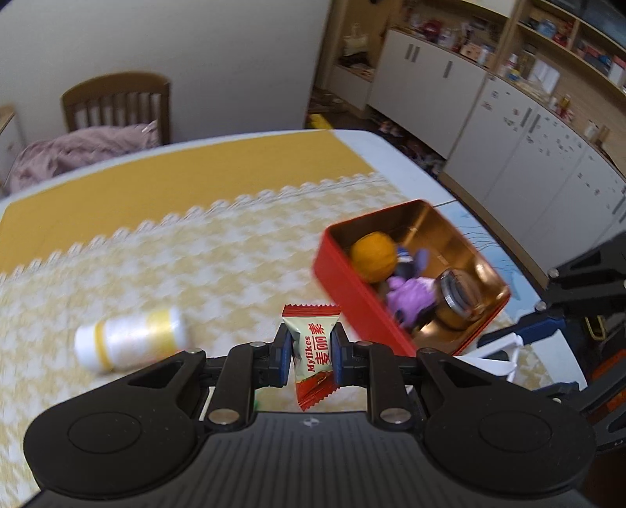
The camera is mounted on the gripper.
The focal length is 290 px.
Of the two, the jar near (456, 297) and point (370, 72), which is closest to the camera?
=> The jar near (456, 297)
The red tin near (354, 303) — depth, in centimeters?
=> 28.5cm
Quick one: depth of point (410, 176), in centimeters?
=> 54.8cm
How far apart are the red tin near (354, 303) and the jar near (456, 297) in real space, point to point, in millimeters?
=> 126mm
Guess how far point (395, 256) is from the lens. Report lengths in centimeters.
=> 31.4cm
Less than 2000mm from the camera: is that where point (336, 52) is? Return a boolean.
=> False
